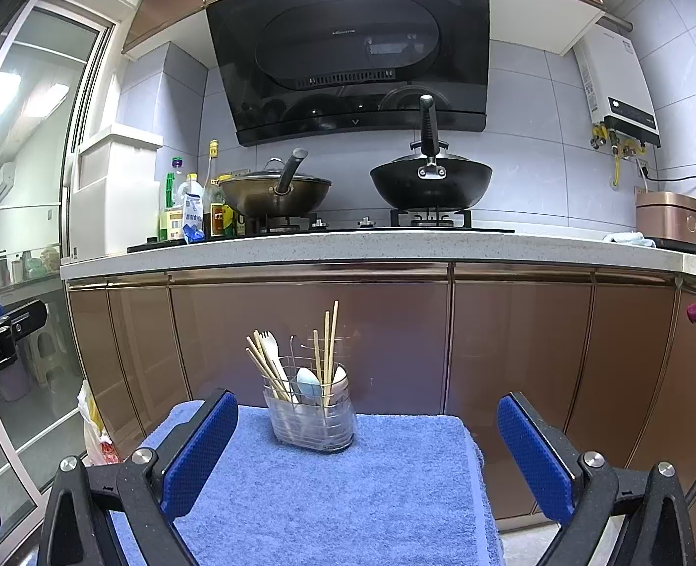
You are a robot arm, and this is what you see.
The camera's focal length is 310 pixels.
Question: In this image, which is closer: the surface at (x=139, y=221) or the surface at (x=234, y=323)?
Answer: surface at (x=234, y=323)

Question: Give me the range from the camera to the white fork at pixel (x=268, y=347). (in inches)
Answer: 19.4

Question: How much deeper does the surface at (x=454, y=111) sit in the image than the surface at (x=615, y=316)? (in inches)
Answer: 16.9

Question: What distance separates the surface at (x=541, y=368) from the camera? (in inches)
Answer: 18.9

Question: Roughly how much farther back than the surface at (x=307, y=210) is the surface at (x=208, y=136)? (in inches)
Answer: 10.8

Question: How far apart, point to point, are the white fork at pixel (x=268, y=347) and the surface at (x=234, y=323)? (in inches)
Answer: 4.6

Question: How far apart are the surface at (x=615, y=316) and the surface at (x=307, y=210) in real space, point to point? (in inches)
Answer: 31.4

